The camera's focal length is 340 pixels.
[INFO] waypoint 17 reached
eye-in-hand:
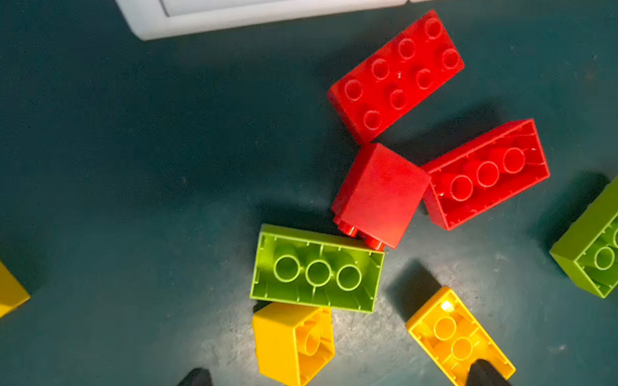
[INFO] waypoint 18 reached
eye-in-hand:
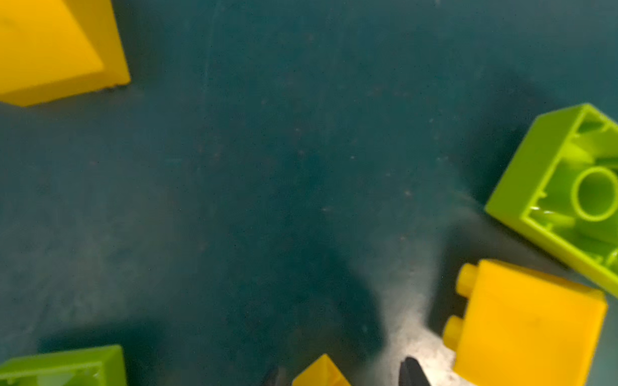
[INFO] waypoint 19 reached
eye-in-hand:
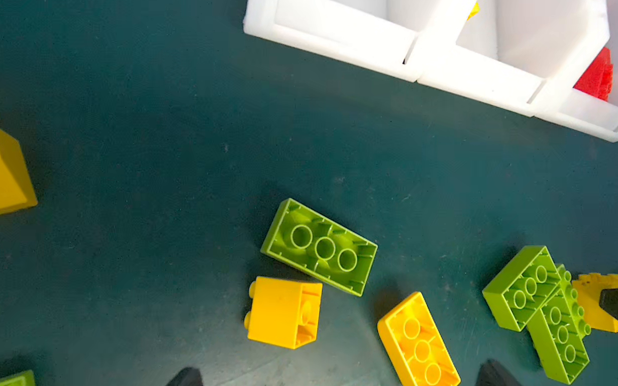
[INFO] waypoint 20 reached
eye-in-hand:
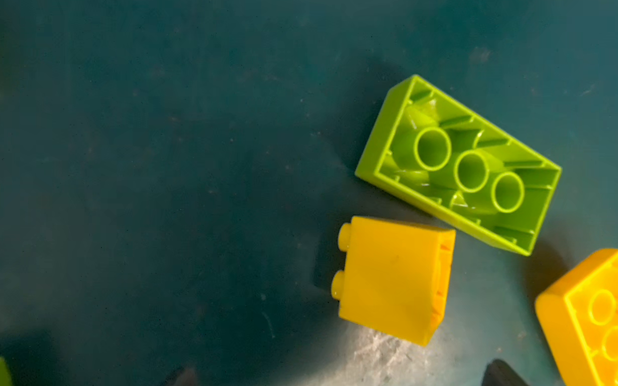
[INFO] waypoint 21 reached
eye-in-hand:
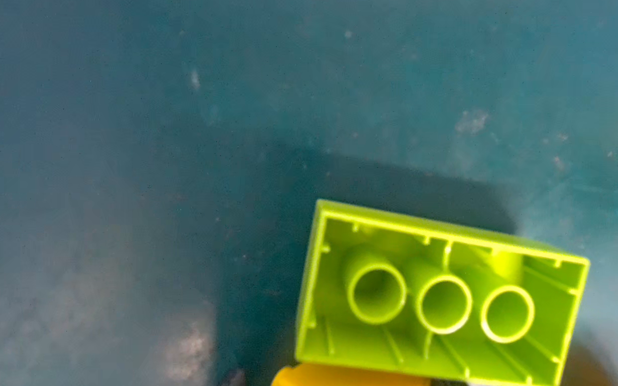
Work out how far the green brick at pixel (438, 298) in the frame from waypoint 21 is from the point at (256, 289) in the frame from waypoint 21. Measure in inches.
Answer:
Just about 1.9 in.
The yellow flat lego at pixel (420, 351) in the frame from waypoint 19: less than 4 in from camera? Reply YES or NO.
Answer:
NO.
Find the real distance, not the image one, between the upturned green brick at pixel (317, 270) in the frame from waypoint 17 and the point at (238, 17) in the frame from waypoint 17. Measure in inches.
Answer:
approx 4.6 in
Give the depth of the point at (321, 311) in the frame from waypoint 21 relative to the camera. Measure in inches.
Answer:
Its depth is about 3.4 in.
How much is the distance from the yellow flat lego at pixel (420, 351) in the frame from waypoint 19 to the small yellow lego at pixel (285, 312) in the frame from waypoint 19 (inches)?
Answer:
Close to 4.0 in.
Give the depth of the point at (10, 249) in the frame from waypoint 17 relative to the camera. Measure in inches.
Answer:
The point at (10, 249) in the frame from waypoint 17 sits about 7.1 in away.
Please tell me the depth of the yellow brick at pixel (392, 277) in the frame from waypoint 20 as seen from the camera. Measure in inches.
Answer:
The depth is 4.0 in.
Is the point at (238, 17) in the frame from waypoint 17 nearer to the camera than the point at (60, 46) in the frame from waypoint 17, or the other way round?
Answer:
It's the point at (238, 17) in the frame from waypoint 17.
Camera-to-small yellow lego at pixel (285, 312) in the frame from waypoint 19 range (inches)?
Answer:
The small yellow lego at pixel (285, 312) in the frame from waypoint 19 sits about 7.2 in away.
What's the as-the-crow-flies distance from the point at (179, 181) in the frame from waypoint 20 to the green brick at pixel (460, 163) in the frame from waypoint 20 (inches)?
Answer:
Somewhere around 3.7 in.
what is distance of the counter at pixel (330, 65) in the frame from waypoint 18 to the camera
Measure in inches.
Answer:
Around 4.0 in.
